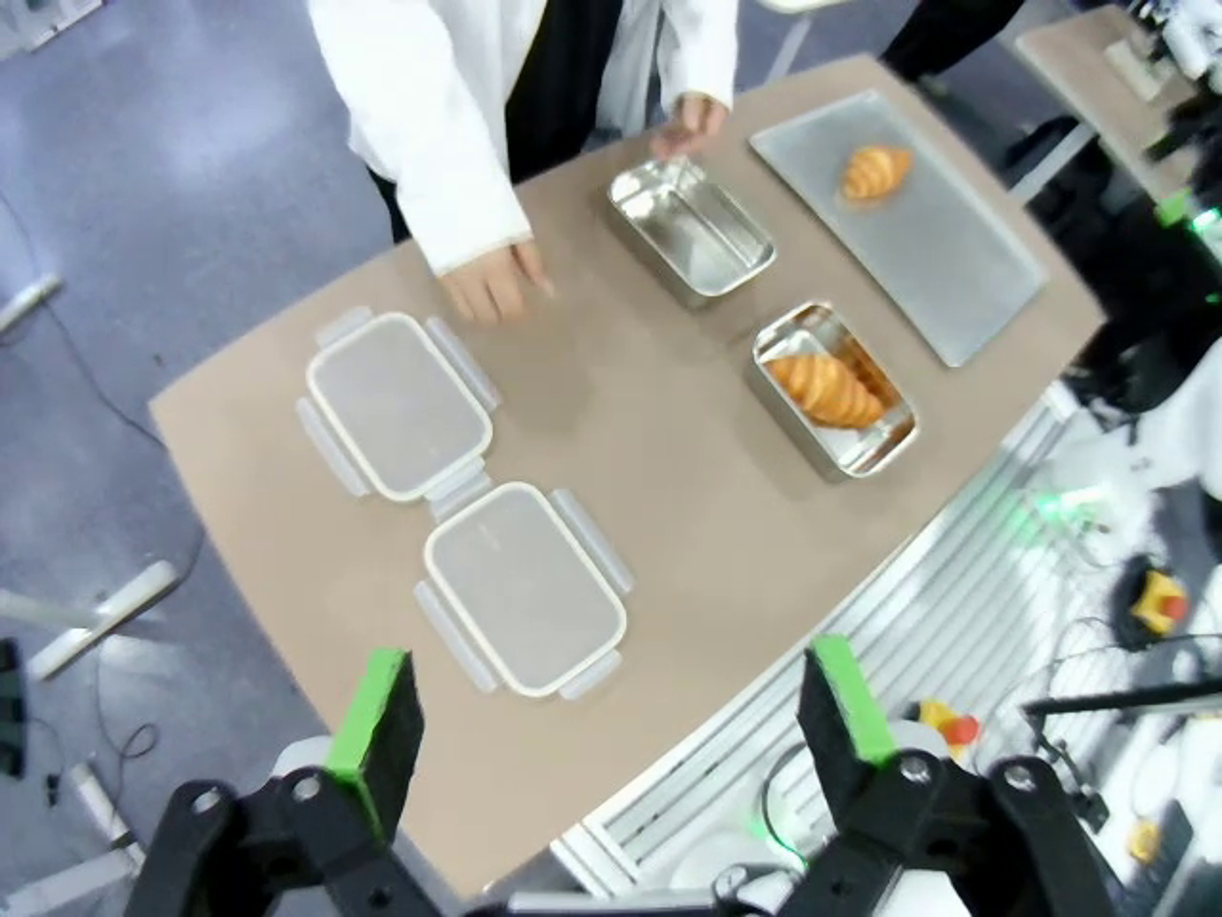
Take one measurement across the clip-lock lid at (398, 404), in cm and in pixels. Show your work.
True size ≈ 13.3 cm
Opposite edges: (344, 442), (452, 367)
Size in pixels = sqrt((452 - 344)^2 + (442 - 367)^2) = 131 px
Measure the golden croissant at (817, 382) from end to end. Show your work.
True size ≈ 11.3 cm
Opposite edges: (790, 355), (862, 427)
Size in pixels = sqrt((862 - 790)^2 + (427 - 355)^2) = 102 px
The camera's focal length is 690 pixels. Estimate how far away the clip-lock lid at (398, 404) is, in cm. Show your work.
Distance from the camera = focal length * true size / size in pixels = 690 * 13.3 / 131 = 70.1 cm
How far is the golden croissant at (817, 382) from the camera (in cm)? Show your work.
Distance from the camera = focal length * true size / size in pixels = 690 * 11.3 / 102 = 76.4 cm
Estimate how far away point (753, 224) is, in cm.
74.7
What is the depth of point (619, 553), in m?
0.666
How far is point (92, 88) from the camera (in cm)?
171.3
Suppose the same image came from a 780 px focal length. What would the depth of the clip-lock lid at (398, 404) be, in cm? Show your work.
Distance from the camera = focal length * true size / size in pixels = 780 * 13.3 / 131 = 79.2 cm
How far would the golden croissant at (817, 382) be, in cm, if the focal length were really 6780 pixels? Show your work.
Distance from the camera = focal length * true size / size in pixels = 6780 * 11.3 / 102 = 751.1 cm
